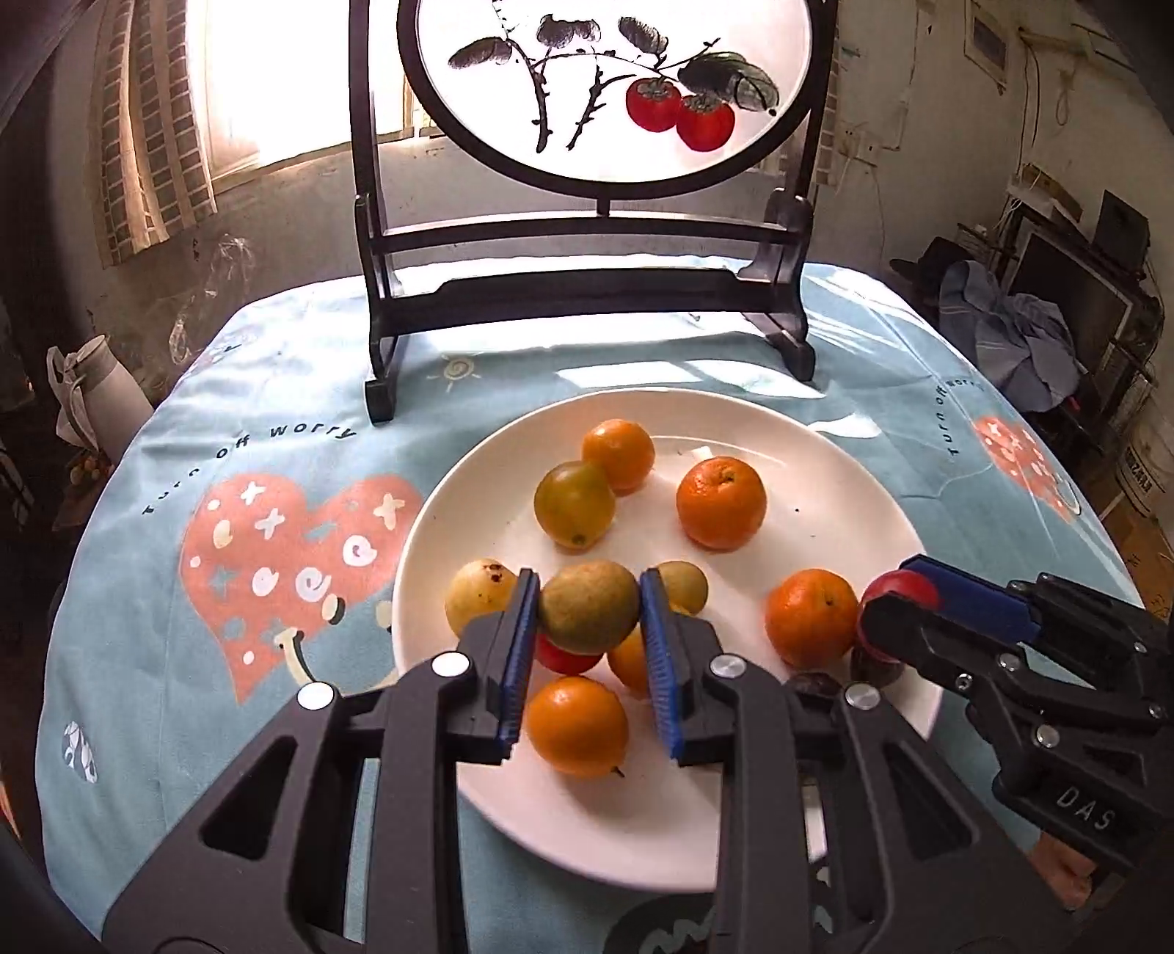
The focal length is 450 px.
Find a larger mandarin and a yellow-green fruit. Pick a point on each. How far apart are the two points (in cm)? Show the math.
Larger mandarin: pixel (720, 503), depth ≈ 20.3 cm
Yellow-green fruit: pixel (574, 505), depth ≈ 20.2 cm
Gap across the image ≈ 6.7 cm
Depth gap = 20.3 - 20.2 = 0.1 cm
Total distance = sqrt(gap across the image^2 + depth gap^2) = sqrt(6.7^2 + 0.1^2) = 6.7 cm
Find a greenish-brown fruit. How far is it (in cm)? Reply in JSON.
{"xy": [588, 607], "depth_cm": 10.5}
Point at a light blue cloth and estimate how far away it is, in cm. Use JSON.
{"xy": [243, 382], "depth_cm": 30.4}
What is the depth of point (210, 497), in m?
0.209
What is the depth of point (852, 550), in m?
0.217
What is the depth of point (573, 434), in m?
0.254
